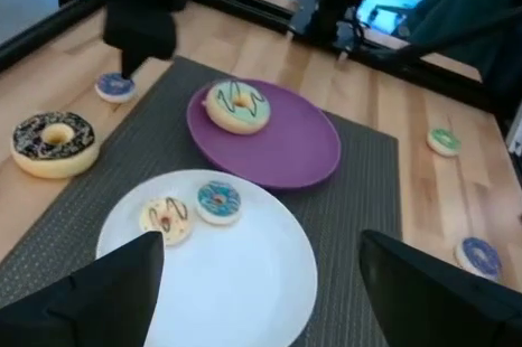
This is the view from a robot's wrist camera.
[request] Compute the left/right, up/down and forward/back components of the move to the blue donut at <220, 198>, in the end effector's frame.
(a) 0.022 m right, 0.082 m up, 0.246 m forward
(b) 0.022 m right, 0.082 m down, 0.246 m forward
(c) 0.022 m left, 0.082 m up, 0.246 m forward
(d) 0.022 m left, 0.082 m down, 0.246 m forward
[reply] d
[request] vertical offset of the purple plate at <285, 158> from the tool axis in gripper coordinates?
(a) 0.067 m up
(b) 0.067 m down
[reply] b
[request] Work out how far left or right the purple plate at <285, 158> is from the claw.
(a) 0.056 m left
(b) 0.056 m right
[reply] b
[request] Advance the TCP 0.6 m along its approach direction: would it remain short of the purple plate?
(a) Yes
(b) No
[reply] b
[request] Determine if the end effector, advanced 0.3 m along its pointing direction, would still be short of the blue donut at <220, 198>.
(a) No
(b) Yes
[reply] a
